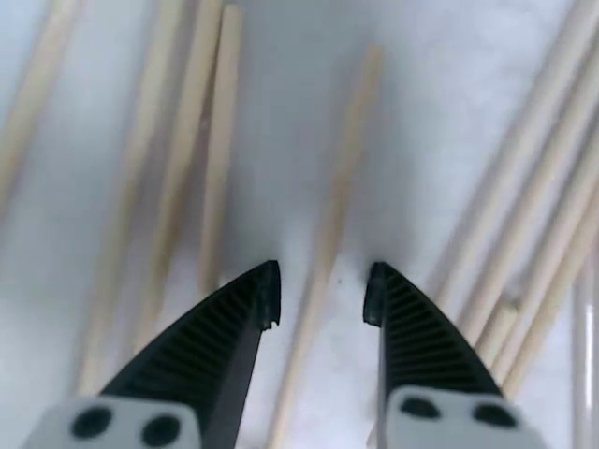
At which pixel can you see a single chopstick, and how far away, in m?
(345,179), 0.120 m

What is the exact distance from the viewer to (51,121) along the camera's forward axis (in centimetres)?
11.1

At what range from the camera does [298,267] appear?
0.12m

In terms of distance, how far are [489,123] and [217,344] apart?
94 mm

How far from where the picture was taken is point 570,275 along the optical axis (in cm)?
13.0

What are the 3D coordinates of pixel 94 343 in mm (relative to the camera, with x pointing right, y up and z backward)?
(-63, -35, -125)

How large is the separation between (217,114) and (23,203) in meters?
0.06

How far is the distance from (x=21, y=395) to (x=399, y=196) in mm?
128

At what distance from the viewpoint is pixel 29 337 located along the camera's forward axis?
0.12m

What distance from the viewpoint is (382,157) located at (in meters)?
0.12

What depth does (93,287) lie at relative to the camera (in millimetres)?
121

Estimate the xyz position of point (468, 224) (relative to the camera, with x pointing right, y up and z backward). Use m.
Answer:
(0.048, 0.000, -0.125)

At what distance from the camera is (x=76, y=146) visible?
113mm

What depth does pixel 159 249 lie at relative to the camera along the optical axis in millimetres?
120

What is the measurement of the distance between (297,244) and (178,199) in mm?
36
